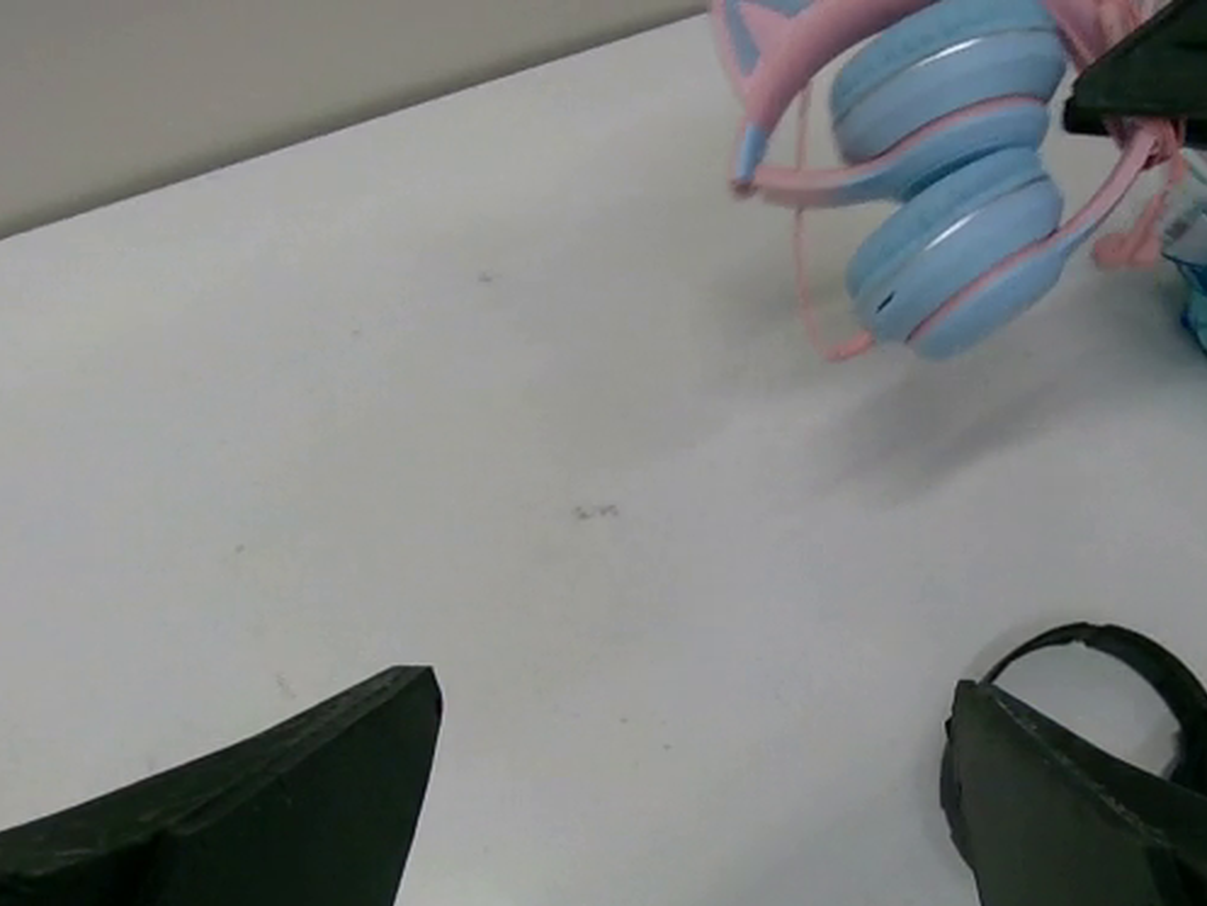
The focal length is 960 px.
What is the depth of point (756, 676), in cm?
48.9
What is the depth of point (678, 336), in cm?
57.0
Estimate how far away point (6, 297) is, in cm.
50.9
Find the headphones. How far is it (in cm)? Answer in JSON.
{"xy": [938, 108], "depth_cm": 34.5}
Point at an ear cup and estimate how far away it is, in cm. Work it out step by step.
Pixel: (994, 207)
Endpoints: (862, 317), (1059, 196)
Span in pixels = √((1059 − 862)² + (317 − 196)²) = 231 px
Real span ≈ 8.5 cm
Depth = focal length × real span ÷ span in pixels = 960 × 8.5 ÷ 231 = 35.3 cm
